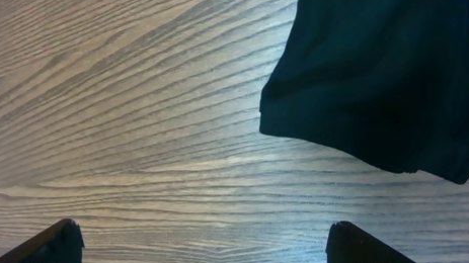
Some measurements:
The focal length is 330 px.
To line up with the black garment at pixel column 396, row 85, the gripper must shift right.
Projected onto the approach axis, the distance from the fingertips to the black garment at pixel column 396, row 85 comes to 4.5 inches.
